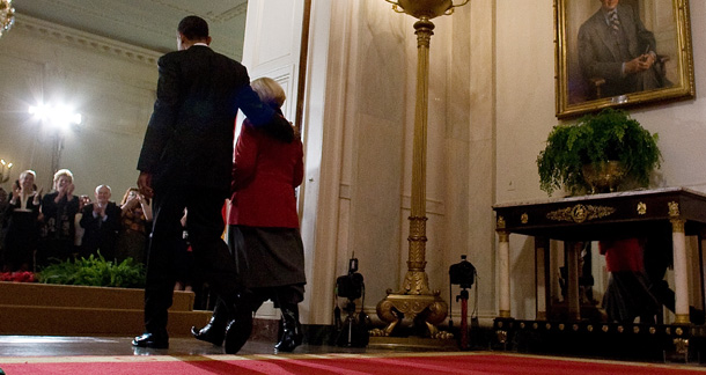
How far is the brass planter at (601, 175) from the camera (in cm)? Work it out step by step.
Edge pixels: (582, 173), (625, 173)
Physical span ≈ 26.8 cm
Span in the image = 625 − 582 = 43 px
Focal length ≈ 660 px
Distance = focal length × physical span / span in the image = 660 × 26.8 / 43 = 411.3 cm
